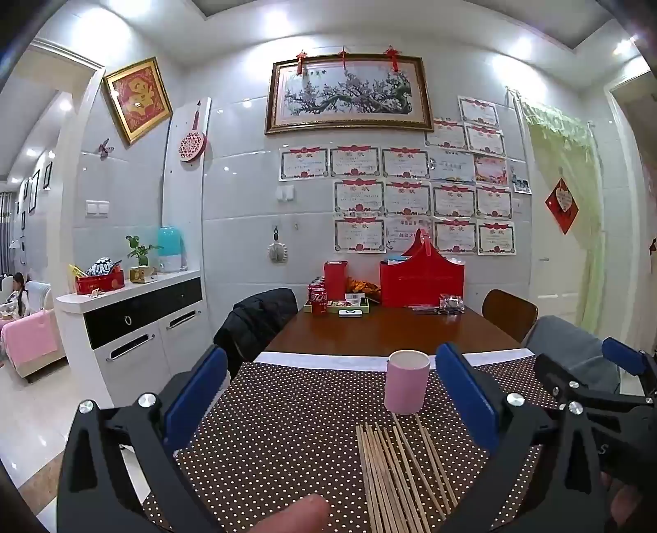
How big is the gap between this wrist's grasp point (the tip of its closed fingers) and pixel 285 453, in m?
0.33

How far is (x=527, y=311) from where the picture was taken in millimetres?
818

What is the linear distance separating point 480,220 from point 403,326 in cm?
84.9

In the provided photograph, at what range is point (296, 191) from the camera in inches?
53.20

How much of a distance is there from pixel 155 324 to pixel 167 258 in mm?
473

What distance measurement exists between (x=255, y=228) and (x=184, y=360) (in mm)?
891

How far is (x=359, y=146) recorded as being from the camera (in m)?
1.28

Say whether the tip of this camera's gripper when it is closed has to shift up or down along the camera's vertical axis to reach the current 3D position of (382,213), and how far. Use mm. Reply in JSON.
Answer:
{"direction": "up", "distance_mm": 368}

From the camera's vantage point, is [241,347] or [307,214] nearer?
[241,347]

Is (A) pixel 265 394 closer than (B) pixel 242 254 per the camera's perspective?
Yes

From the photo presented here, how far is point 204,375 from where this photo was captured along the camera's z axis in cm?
8.8

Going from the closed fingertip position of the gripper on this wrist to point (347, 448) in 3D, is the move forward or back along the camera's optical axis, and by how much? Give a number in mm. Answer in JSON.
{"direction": "forward", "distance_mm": 211}

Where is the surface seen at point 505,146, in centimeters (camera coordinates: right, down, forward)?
(110.1, -81.2, 115.9)

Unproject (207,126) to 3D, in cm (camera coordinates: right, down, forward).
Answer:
(-82.9, -99.6, 133.7)

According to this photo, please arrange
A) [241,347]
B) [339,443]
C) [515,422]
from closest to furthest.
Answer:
[515,422] < [339,443] < [241,347]

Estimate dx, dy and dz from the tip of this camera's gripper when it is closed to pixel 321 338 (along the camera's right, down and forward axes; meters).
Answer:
(-0.030, 0.178, 0.704)

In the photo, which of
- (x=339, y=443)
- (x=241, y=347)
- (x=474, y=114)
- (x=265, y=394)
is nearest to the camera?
(x=339, y=443)

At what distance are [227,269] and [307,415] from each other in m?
1.23

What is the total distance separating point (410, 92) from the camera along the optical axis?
3.842 ft

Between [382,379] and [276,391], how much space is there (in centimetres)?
24.8

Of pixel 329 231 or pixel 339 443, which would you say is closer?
pixel 339 443

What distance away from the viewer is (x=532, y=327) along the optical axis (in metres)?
0.70

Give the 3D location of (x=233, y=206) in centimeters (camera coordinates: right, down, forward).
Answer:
(-58.5, -41.6, 140.4)

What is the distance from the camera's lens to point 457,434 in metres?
0.34

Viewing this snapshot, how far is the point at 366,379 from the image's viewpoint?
1.853ft

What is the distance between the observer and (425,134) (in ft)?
4.00

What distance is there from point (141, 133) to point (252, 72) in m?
0.84
